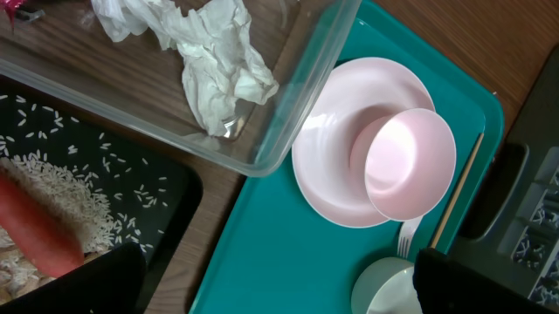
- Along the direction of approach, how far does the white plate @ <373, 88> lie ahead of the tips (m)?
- about 0.248 m
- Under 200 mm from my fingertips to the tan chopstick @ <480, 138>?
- no
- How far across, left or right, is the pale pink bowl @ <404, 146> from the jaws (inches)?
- right: 5.9 in
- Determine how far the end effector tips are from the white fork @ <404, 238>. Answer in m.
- about 0.322 m
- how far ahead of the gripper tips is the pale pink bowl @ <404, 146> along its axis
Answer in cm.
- about 24.3 cm
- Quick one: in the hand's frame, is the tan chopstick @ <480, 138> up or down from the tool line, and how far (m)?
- down: 0.073 m
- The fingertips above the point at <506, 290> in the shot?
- yes
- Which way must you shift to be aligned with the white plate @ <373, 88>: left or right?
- right
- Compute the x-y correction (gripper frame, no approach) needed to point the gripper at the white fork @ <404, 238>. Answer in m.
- right: 0.161 m, down: 0.182 m
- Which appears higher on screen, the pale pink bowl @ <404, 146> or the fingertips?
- the pale pink bowl @ <404, 146>
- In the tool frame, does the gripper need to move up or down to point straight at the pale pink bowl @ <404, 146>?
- down
